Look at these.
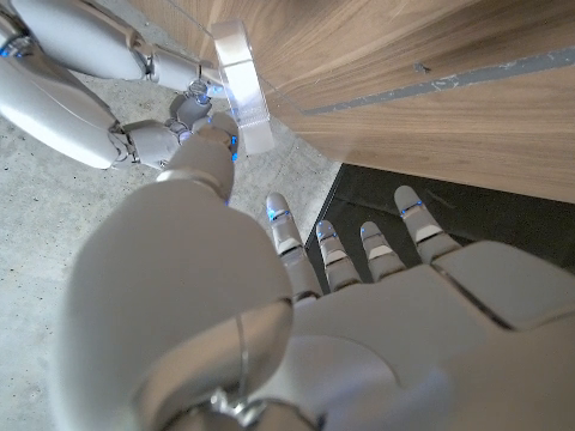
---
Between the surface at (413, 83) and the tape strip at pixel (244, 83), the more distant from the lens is the surface at (413, 83).
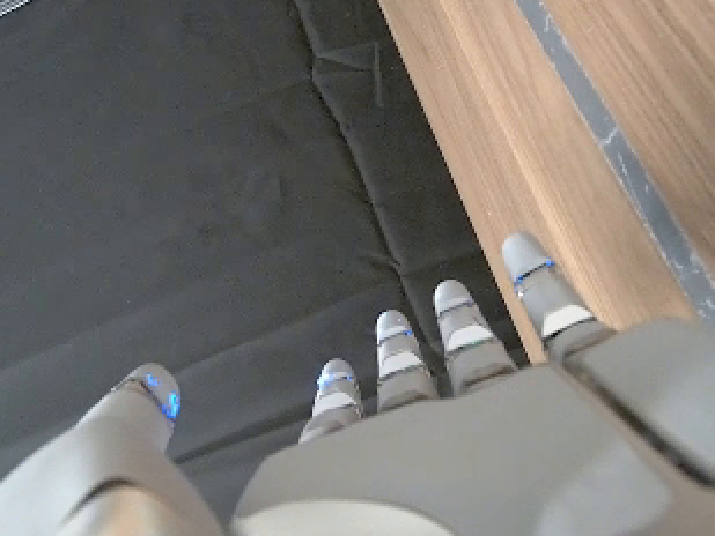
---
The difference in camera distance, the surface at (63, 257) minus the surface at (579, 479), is 55.6 centimetres.
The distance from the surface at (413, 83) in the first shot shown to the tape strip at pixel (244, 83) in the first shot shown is 24.8 centimetres.
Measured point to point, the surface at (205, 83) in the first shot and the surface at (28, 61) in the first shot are 10.1 centimetres apart.
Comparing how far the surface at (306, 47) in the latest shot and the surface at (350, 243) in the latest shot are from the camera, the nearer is the surface at (350, 243) in the latest shot.
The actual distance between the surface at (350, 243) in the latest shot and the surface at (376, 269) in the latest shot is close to 4.0 centimetres.
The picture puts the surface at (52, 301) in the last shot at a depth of 58.9 centimetres.
